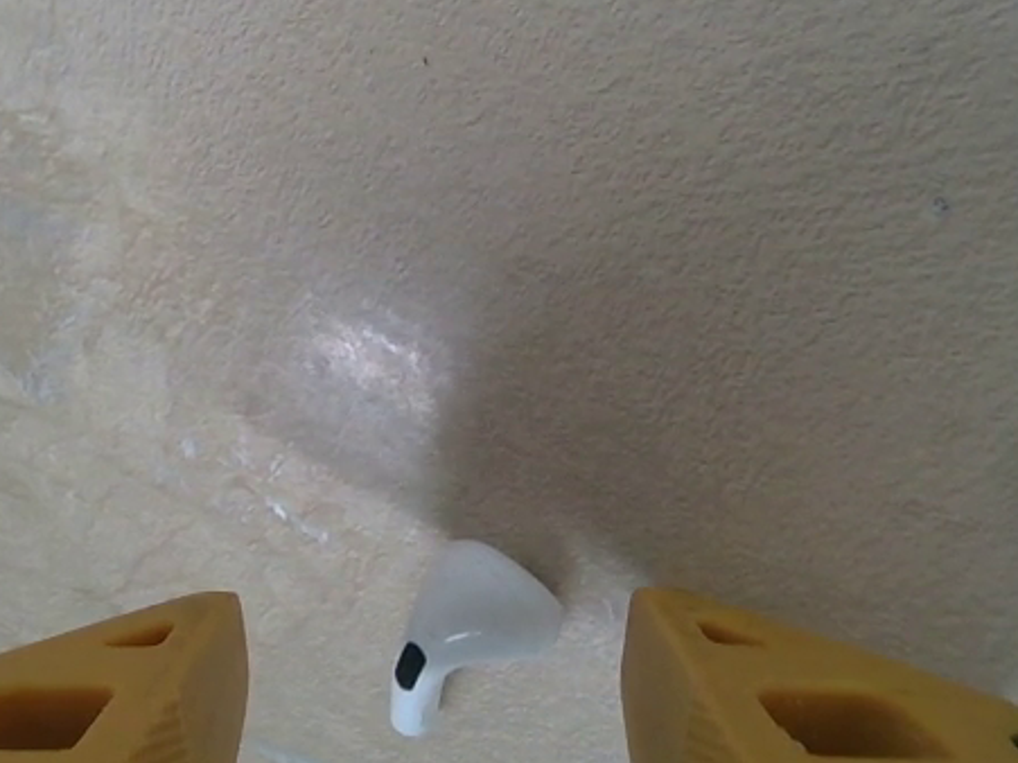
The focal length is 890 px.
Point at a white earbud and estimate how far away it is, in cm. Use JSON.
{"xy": [484, 610], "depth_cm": 9.8}
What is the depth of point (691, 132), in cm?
8.7
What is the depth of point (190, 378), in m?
0.122
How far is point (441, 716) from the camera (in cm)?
11.8
